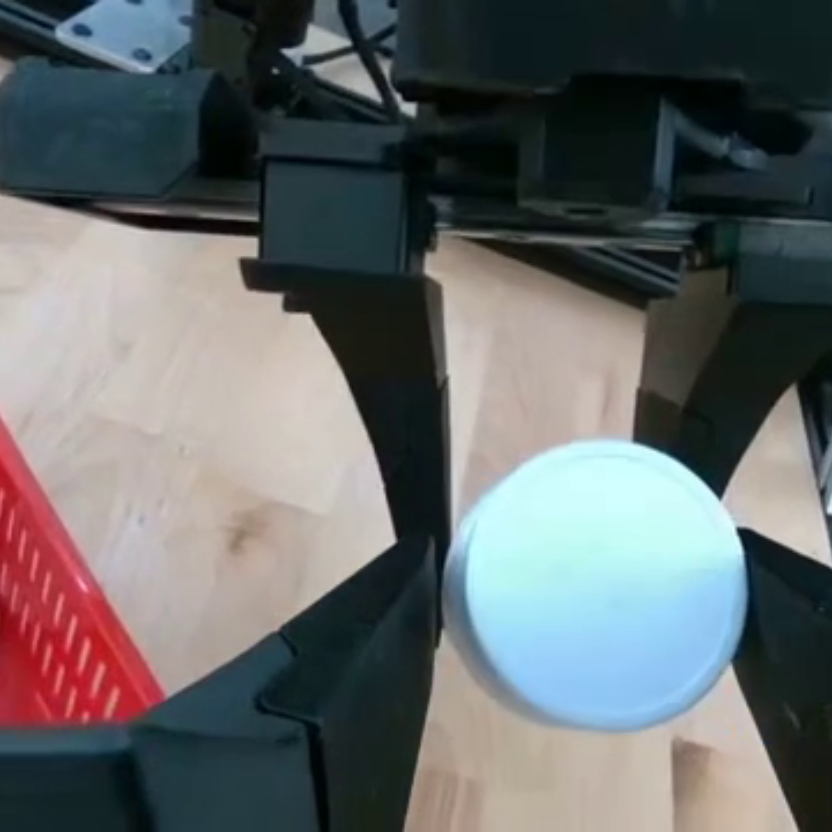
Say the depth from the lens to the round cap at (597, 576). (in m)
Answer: 0.096
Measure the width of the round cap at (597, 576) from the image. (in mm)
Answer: 39
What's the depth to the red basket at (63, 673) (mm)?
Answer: 194
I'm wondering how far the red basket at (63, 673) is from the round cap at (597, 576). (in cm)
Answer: 16.7
